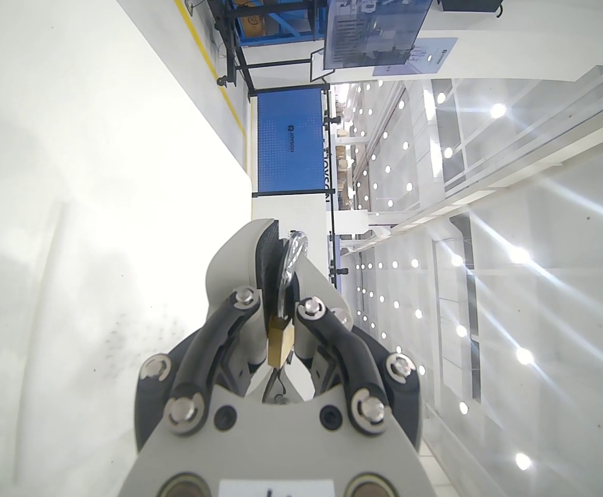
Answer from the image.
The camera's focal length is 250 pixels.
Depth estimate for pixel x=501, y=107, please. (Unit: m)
Its depth is about 4.23 meters.
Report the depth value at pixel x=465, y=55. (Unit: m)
It's roughly 2.84 meters from the lens.
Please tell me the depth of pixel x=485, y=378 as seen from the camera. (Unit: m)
The camera is 4.89 meters from pixel x=485, y=378.
